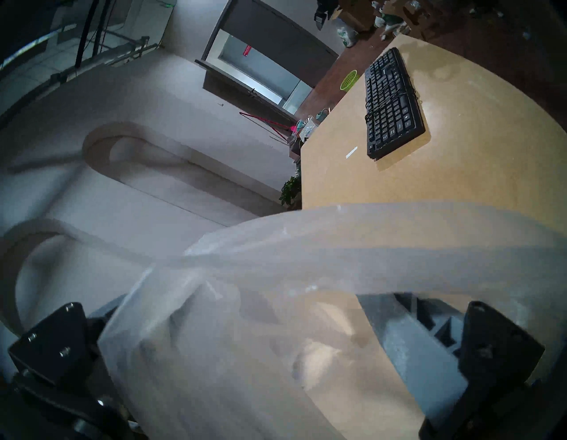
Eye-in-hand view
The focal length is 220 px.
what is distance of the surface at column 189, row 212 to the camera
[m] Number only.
1.764
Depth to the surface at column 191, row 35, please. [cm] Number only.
339.9
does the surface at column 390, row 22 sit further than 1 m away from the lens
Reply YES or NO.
YES
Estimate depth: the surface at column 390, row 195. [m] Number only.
0.424
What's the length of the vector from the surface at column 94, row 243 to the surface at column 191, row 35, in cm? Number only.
411.6
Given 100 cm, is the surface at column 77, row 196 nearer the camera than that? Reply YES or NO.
NO
